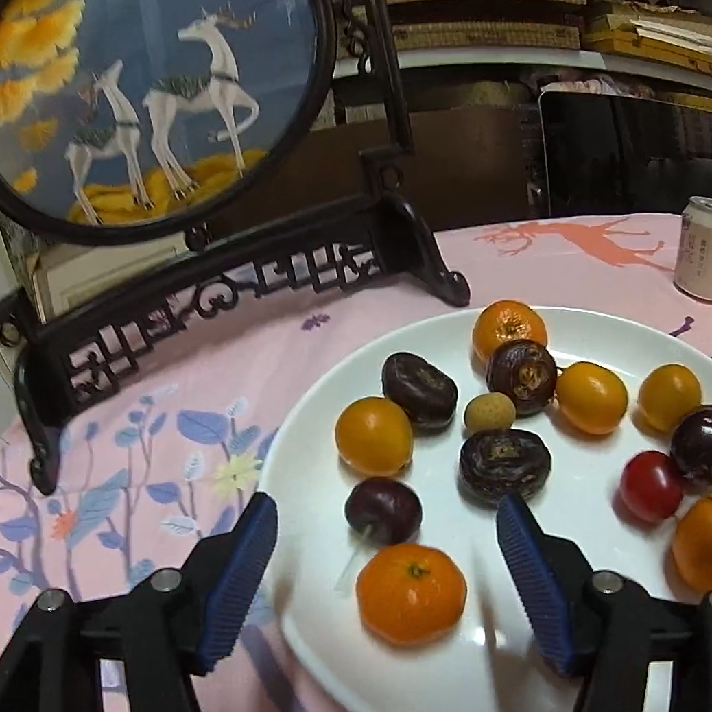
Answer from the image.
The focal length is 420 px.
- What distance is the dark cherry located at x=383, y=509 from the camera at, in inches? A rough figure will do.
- 6 inches.
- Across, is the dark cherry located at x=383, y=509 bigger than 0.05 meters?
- No.
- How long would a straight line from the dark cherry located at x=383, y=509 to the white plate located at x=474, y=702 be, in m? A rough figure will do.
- 0.08 meters.
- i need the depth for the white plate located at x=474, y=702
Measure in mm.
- 112 millimeters.
